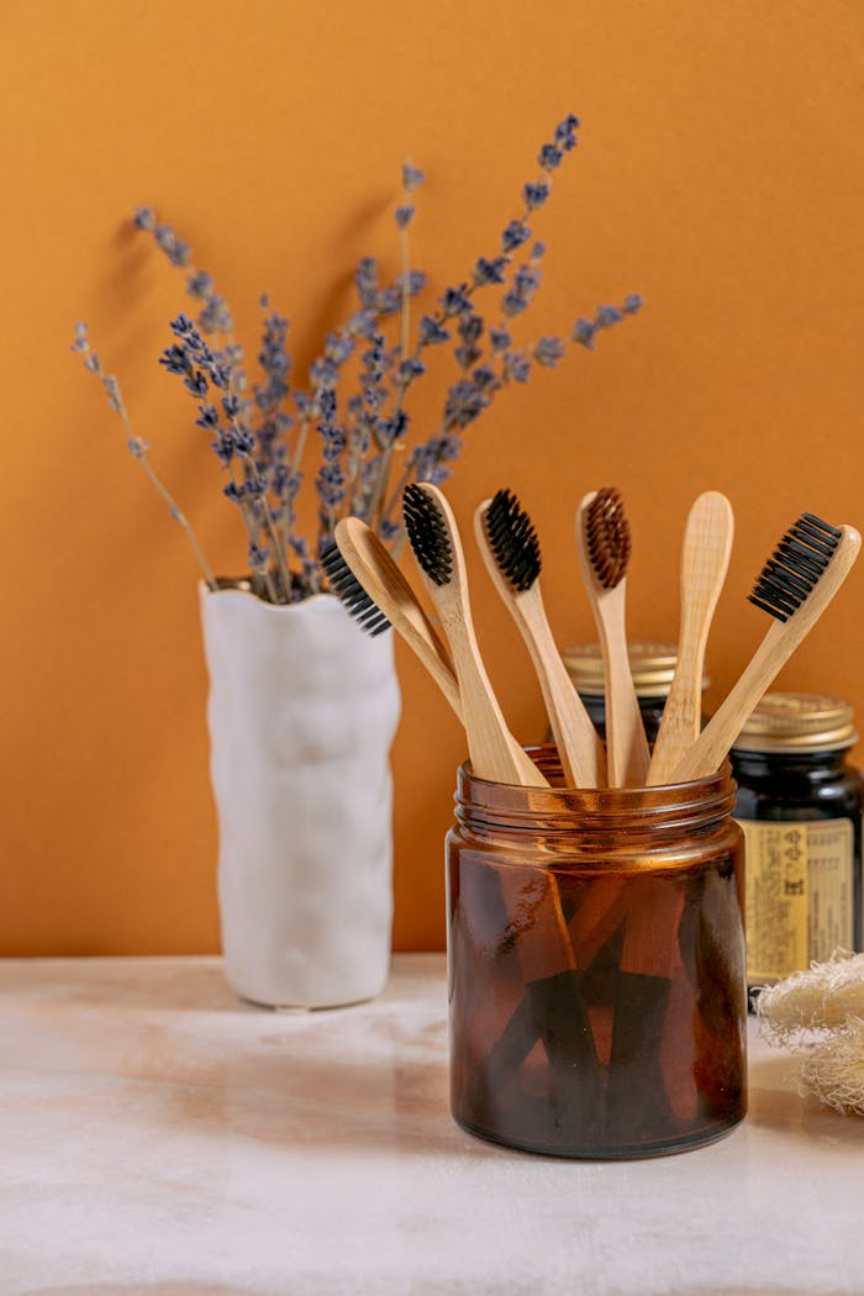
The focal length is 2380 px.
- the gold metal lid near <639, 667> depth value: 79.3 cm
- sensor-to-bamboo toothbrush near <501, 768> distance: 69.4 cm
- depth at the textured white vase near <303, 796>: 80.2 cm
- depth excess of the spot at <109, 420> over the dark glass jar near <595, 963>: 17.6 cm
- the spot at <696, 593> camera depth: 72.5 cm
- depth at the wooden toothbrush handle near <695, 626>: 72.2 cm
